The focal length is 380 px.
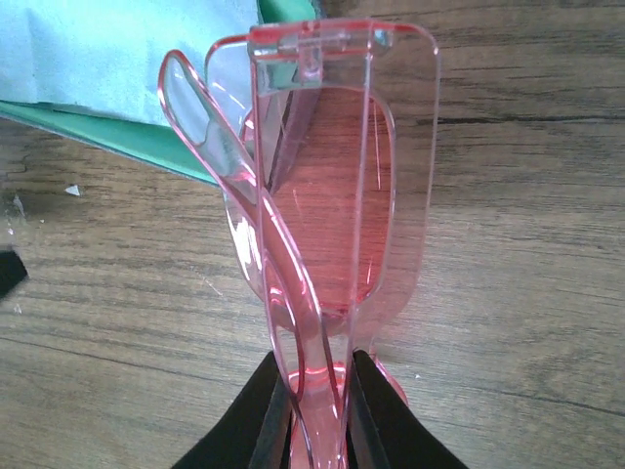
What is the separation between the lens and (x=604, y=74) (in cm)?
11.1

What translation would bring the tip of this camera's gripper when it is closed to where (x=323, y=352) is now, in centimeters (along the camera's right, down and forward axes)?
(0.2, -0.4, 0.3)

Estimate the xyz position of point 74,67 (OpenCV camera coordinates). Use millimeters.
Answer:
(-95, -67, 152)

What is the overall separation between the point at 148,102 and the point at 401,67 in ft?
0.315

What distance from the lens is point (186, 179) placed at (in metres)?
0.158

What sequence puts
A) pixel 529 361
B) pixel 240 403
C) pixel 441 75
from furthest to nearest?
pixel 529 361 → pixel 441 75 → pixel 240 403

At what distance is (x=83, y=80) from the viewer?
15.3 cm

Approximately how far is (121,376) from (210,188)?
12.4 centimetres

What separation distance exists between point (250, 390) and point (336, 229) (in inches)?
3.35

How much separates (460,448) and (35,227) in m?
0.225

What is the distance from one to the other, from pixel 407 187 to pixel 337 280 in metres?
0.047

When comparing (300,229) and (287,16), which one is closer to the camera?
(287,16)

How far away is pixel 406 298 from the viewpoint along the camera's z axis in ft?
0.488

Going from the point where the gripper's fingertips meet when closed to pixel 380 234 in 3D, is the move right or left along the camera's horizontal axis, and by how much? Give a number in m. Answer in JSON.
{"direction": "right", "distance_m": 0.025}

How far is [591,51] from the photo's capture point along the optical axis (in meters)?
0.110

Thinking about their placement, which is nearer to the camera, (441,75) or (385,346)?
(441,75)

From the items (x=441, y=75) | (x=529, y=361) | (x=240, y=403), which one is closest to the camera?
(x=240, y=403)

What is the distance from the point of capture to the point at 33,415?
237 mm

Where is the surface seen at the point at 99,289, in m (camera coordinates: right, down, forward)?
(-0.106, 0.028, 0.190)

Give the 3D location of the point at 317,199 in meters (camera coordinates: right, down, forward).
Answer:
(0.003, -0.013, 0.146)

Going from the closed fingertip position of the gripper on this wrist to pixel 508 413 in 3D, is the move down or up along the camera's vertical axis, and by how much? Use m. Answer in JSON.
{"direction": "down", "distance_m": 0.038}

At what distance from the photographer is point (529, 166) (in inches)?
4.85

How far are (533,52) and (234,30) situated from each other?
9.7 centimetres

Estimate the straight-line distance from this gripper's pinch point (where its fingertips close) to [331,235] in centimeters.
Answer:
6.4

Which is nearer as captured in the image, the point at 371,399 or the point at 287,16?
the point at 371,399

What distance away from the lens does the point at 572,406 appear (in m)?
0.144

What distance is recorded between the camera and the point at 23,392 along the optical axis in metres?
0.232
